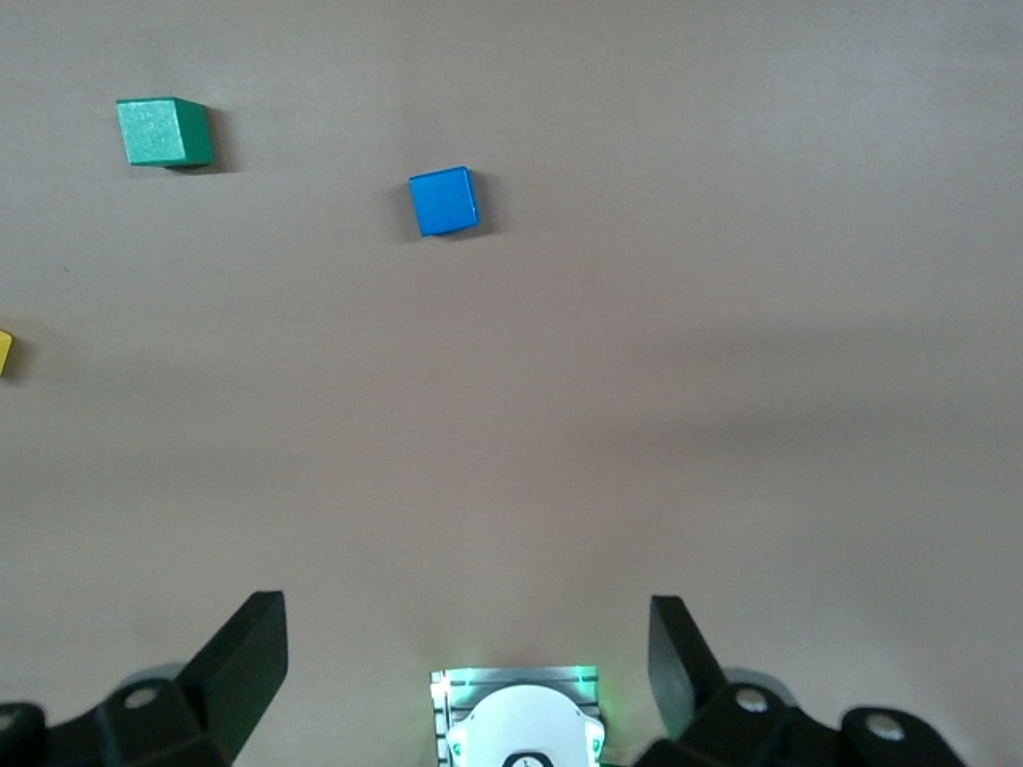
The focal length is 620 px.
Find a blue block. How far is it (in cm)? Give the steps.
Position in the image: (441, 192)
Opposite edges: (438, 172), (452, 231)
Apparent span = sqrt((452 - 438)^2 + (231 - 172)^2) = 61 px
True span: about 4.9 cm
Distance = focal length * true span / apparent span = 620 * 4.9 / 61 = 49.8 cm
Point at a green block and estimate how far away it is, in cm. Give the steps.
Position in the image: (165, 131)
Opposite edges: (165, 98), (165, 165)
Apparent span = 165 - 98 = 67 px
True span: about 5.1 cm
Distance = focal length * true span / apparent span = 620 * 5.1 / 67 = 47.2 cm
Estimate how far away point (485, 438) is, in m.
0.64
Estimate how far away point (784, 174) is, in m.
0.56
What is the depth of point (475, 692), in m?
0.74
